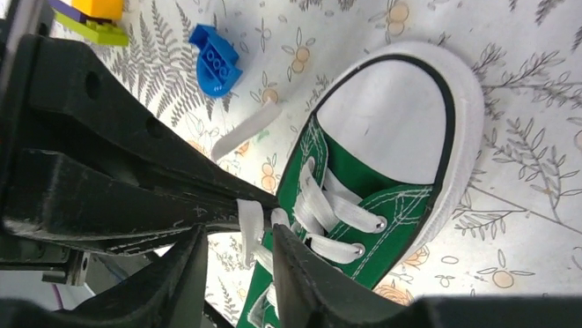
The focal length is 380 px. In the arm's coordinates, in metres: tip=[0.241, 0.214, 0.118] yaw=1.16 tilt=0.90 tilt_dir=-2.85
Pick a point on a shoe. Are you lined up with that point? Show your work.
Shoe: pixel (376, 175)
Spot straight below the gripper: (316, 197)
Error right in the picture ≈ 0.027 m
Error up in the picture ≈ 0.014 m
Picture right, in the arm's axes = (cos(yaw), sin(yaw)) = (cos(1.16), sin(1.16)) = (0.399, 0.917)
Picture up, in the arm's axes = (-sin(yaw), cos(yaw)) = (-0.917, 0.399)
Move = error right × picture right + error up × picture up = 0.027 × (0.399, 0.917) + 0.014 × (-0.917, 0.399) = (-0.002, 0.030) m
Target = tip + move = (0.241, 0.214) + (-0.002, 0.030) = (0.239, 0.244) m
Distance to move = √((-0.002)² + 0.030²) = 0.030 m
Lined up (within 0.02 m)? 0.030 ≥ 0.02, so no
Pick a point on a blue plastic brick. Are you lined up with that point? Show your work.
Blue plastic brick: pixel (217, 73)
Spot straight below the gripper: (316, 197)
Error right in the picture ≈ -0.099 m
Error up in the picture ≈ 0.066 m
Picture right, in the arm's axes = (cos(yaw), sin(yaw)) = (cos(1.16), sin(1.16)) = (0.399, 0.917)
Picture up, in the arm's axes = (-sin(yaw), cos(yaw)) = (-0.917, 0.399)
Move = error right × picture right + error up × picture up = -0.099 × (0.399, 0.917) + 0.066 × (-0.917, 0.399) = (-0.100, -0.064) m
Target = tip + move = (0.241, 0.214) + (-0.100, -0.064) = (0.141, 0.150) m
Distance to move = √((-0.100)² + (-0.064)²) = 0.119 m
Lined up (within 0.02 m)? 0.119 ≥ 0.02, so no
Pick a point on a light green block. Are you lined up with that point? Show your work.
Light green block: pixel (104, 33)
Spot straight below the gripper: (316, 197)
Error right in the picture ≈ -0.226 m
Error up in the picture ≈ 0.105 m
Picture right, in the arm's axes = (cos(yaw), sin(yaw)) = (cos(1.16), sin(1.16)) = (0.399, 0.917)
Picture up, in the arm's axes = (-sin(yaw), cos(yaw)) = (-0.917, 0.399)
Move = error right × picture right + error up × picture up = -0.226 × (0.399, 0.917) + 0.105 × (-0.917, 0.399) = (-0.186, -0.165) m
Target = tip + move = (0.241, 0.214) + (-0.186, -0.165) = (0.055, 0.049) m
Distance to move = √((-0.186)² + (-0.165)²) = 0.249 m
Lined up (within 0.02 m)? 0.249 ≥ 0.02, so no
